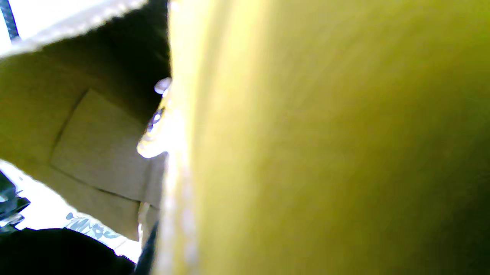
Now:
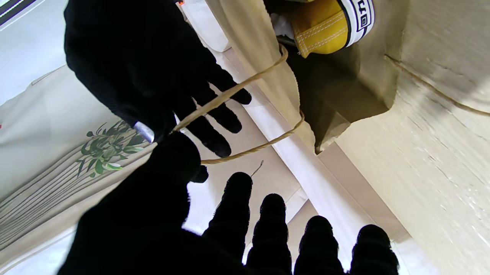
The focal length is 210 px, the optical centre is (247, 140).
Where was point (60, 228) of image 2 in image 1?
out of view
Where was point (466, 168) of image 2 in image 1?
out of view
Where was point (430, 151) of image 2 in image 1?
out of view
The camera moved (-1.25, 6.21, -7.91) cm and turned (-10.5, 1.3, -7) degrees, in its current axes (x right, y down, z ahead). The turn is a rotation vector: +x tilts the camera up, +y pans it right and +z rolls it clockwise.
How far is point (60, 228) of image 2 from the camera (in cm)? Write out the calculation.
In image 1: out of view, so can't triangulate
Estimated depth ≈ 60.7 cm
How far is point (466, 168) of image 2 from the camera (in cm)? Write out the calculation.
In image 1: out of view, so can't triangulate
Estimated depth ≈ 17.8 cm
